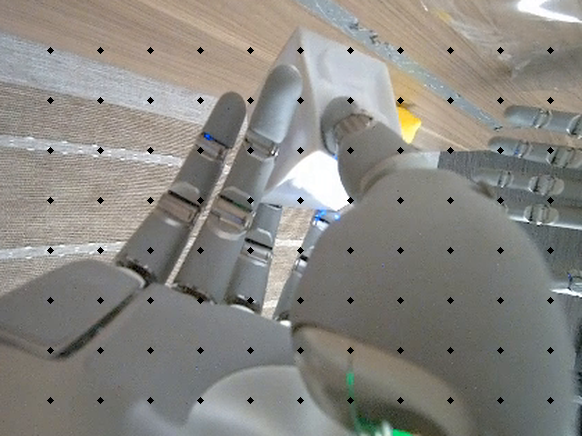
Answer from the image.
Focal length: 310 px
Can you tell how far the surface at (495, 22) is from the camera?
~0.224 m.

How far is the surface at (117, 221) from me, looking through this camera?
~0.360 m.

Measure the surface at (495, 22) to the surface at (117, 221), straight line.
~0.394 m.

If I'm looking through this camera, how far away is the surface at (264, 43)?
~0.268 m.

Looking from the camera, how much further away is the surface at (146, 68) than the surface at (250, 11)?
~0.124 m.

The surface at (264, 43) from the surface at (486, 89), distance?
~0.235 m.

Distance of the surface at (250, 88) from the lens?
~0.391 m.

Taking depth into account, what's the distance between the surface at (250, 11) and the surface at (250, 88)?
~0.172 m.

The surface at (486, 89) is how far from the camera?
~0.344 m.

